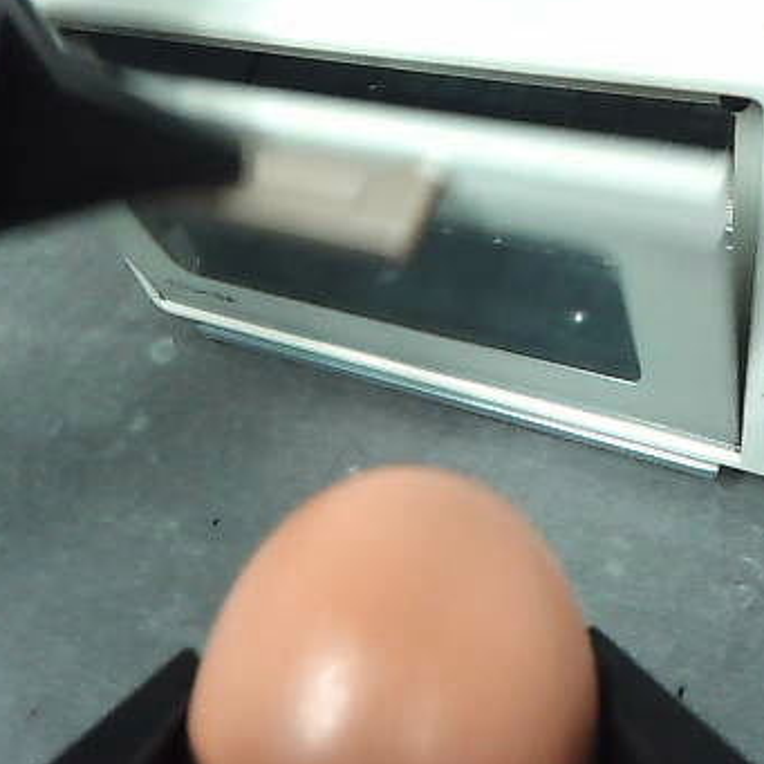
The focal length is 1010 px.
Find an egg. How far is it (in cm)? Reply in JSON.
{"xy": [395, 702], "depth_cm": 8.6}
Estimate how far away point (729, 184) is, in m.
0.280
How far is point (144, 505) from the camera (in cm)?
48.0
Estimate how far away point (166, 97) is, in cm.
33.2
